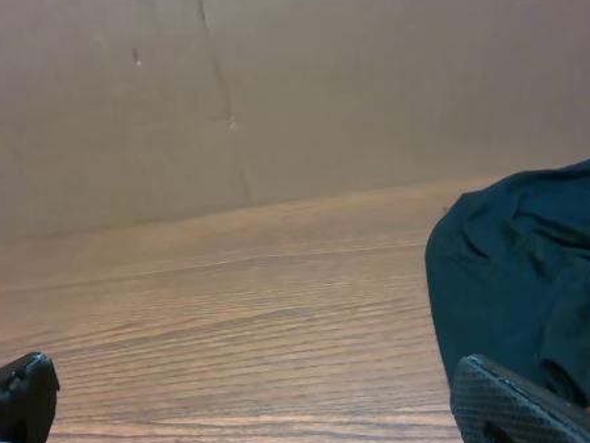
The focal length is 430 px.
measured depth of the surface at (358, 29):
526 mm
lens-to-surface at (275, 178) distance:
623 mm
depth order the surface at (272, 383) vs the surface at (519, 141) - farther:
The surface at (519, 141)
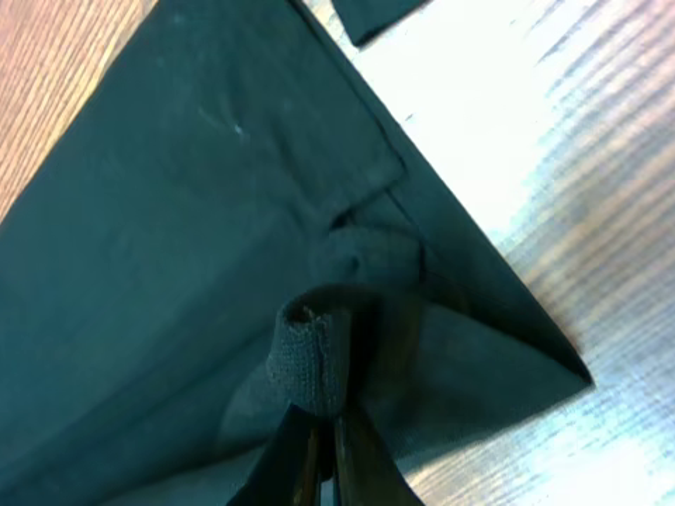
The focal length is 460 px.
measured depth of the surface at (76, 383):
260 mm
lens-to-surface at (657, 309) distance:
150 mm
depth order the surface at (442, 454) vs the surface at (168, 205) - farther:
The surface at (168, 205)
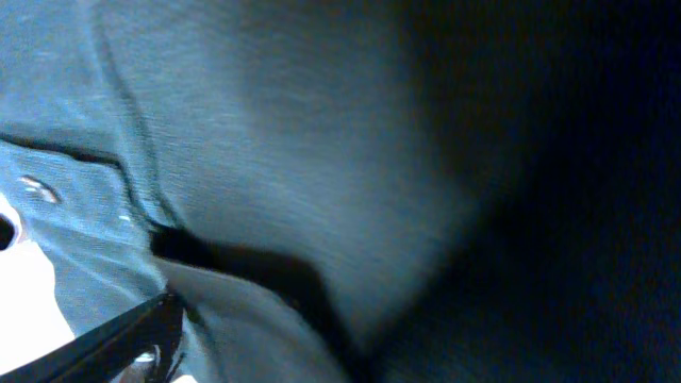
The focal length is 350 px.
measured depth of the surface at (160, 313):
85 mm
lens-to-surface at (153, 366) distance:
84 mm
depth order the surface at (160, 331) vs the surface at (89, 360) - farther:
The surface at (160, 331)
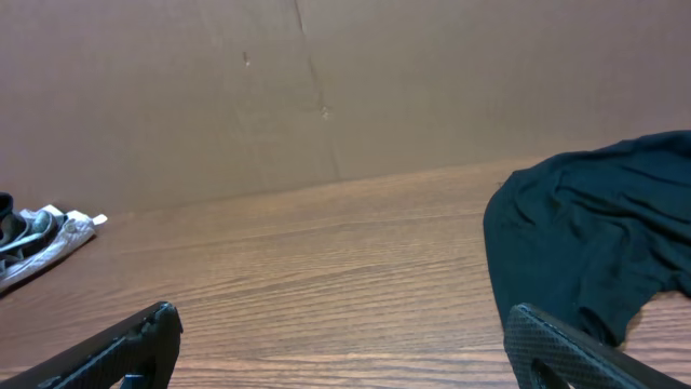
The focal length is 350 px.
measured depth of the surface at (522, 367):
88 mm
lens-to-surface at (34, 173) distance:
710 mm
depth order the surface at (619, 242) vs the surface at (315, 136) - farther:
The surface at (315, 136)
